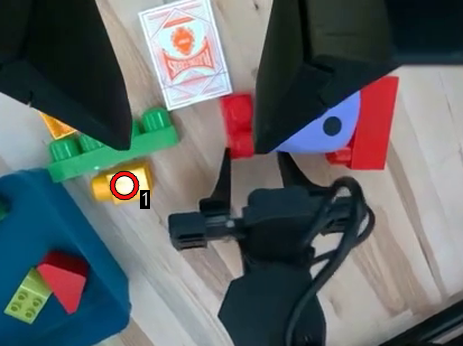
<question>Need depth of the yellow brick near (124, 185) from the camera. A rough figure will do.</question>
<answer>~36 centimetres</answer>
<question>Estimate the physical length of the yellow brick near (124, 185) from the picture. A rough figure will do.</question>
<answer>~6 centimetres</answer>
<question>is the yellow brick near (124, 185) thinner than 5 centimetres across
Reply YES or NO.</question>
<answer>YES</answer>
